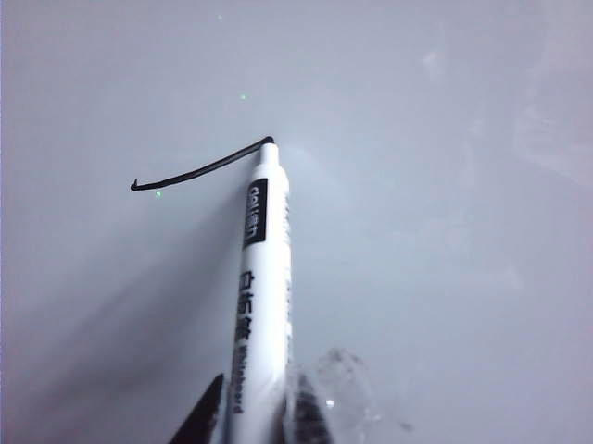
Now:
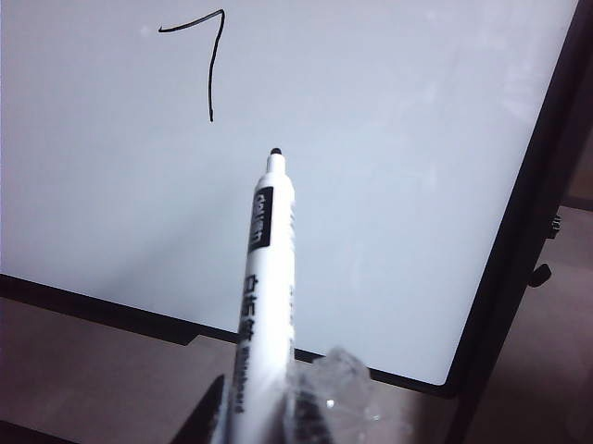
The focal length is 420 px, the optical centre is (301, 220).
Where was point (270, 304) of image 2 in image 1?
moved
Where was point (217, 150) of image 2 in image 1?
hidden
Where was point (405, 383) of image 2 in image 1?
out of view
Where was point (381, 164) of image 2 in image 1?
out of view
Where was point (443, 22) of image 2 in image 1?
out of view
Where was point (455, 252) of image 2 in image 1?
out of view
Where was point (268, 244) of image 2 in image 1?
moved
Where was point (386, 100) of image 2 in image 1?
out of view
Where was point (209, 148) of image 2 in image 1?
hidden
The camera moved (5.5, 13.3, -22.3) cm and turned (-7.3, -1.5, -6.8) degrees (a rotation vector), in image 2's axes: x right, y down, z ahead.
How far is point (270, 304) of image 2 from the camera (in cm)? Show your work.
In image 1: it moved, so can't triangulate
Depth: about 10.5 cm
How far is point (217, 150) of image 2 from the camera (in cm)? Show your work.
In image 1: hidden, so can't triangulate
Depth: about 43.3 cm
